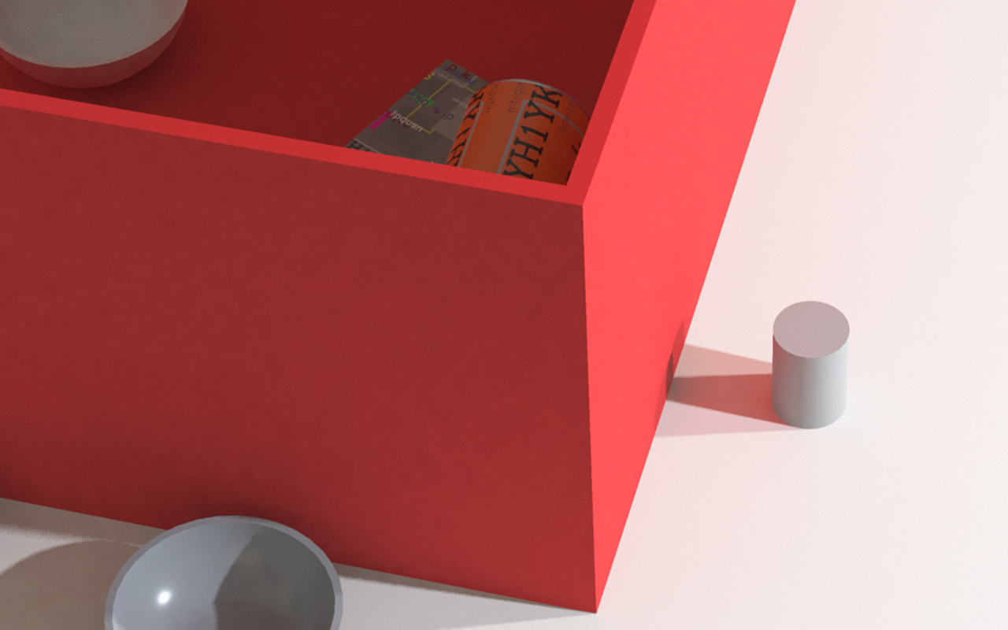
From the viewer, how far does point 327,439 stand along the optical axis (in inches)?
55.90

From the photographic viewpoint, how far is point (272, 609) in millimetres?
1455

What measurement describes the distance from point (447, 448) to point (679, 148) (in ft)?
0.482

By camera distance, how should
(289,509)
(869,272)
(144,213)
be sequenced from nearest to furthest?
(144,213)
(289,509)
(869,272)

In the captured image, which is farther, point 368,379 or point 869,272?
point 869,272

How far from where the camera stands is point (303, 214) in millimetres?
1332

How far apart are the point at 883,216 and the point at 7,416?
14.54 inches

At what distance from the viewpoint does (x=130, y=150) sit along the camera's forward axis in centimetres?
133.2

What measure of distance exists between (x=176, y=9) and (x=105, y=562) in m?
0.280

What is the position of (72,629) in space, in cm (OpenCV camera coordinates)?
(-16.1, 11.7, 145.8)

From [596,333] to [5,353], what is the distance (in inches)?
9.05

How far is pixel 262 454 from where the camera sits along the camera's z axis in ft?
4.715

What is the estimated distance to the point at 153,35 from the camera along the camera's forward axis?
1.657 meters

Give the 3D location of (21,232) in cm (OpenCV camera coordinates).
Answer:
(-17.0, -2.9, 138.0)

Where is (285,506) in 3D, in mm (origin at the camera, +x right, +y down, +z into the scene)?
(-82, 72, 1457)

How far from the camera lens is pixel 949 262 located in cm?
156.6

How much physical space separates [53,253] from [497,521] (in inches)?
7.49

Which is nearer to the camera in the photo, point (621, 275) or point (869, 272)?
point (621, 275)

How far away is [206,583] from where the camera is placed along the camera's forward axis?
146.0 centimetres

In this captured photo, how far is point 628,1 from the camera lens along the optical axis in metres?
1.670

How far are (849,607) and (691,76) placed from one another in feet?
0.675

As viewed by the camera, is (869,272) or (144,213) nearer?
(144,213)

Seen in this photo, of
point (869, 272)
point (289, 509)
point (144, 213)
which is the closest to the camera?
point (144, 213)
